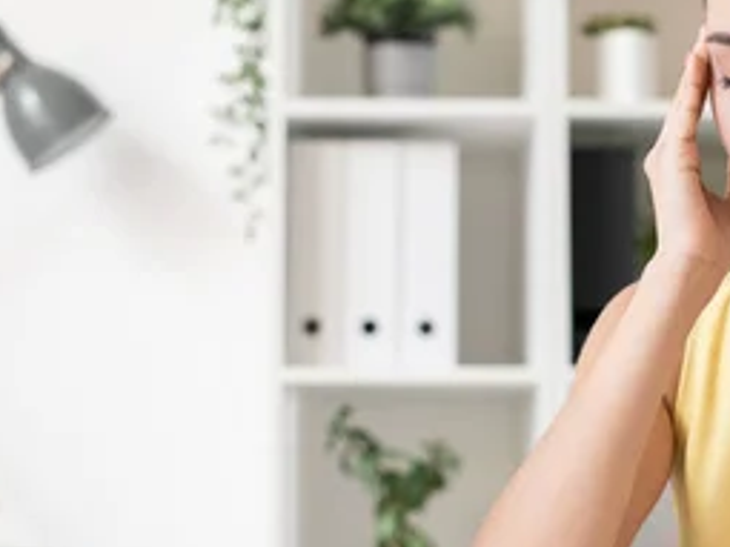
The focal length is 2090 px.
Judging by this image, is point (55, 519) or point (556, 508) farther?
point (55, 519)

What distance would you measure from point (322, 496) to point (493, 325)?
1.17 ft

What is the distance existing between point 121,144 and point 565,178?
775 mm

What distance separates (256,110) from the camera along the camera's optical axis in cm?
307

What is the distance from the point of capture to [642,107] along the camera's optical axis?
8.97 feet

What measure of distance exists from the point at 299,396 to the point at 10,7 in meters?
0.76

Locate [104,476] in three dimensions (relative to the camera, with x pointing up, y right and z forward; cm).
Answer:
(-30, -39, 314)

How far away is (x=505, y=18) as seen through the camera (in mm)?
3157

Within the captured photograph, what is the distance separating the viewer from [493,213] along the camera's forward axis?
3120mm

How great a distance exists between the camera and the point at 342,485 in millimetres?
3091

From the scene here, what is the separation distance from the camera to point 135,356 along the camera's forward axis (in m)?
3.15

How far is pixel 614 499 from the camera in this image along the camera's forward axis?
1480 mm

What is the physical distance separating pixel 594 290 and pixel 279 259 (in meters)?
0.42

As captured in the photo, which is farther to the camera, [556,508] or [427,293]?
[427,293]

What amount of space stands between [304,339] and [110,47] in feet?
2.19

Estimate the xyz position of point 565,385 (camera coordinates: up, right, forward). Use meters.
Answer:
(-0.15, 0.26, 2.71)

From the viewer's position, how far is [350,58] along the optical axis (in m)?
3.13

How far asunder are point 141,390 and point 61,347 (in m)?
0.14

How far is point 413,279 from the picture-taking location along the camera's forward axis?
280 cm

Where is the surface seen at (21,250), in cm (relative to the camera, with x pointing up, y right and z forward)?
(3, -51, 317)
